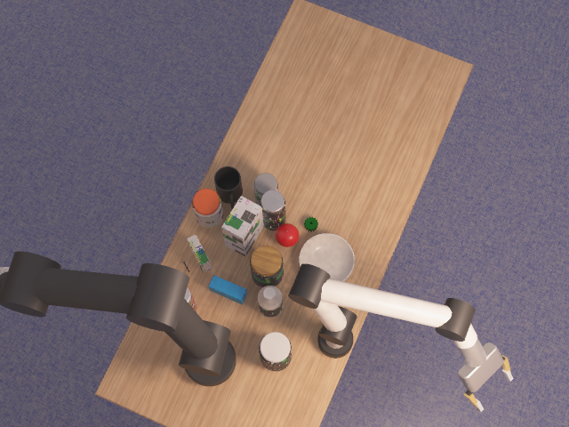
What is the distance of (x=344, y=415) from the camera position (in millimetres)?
3289

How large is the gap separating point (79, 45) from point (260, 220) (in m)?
1.506

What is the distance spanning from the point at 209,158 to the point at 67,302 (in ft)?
5.273

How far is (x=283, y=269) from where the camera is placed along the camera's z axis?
2.590 metres

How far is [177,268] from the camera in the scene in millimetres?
2650

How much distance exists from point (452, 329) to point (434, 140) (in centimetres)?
72.3

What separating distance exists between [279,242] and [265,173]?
0.185 metres

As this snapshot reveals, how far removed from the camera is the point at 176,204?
354.0 centimetres

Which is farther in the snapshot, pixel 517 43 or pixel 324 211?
pixel 517 43

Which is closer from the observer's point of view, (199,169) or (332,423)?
(332,423)

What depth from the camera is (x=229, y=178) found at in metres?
2.717

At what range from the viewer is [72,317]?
11.180 feet

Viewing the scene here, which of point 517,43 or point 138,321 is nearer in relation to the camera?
point 138,321

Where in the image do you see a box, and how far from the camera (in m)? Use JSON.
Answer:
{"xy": [199, 253], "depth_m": 2.584}

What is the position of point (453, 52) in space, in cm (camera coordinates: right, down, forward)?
(63.5, -60.5, 372.9)

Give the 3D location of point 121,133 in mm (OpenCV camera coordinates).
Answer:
(-596, -291, 3632)

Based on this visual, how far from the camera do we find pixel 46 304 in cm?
208.0

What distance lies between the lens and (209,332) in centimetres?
229.3
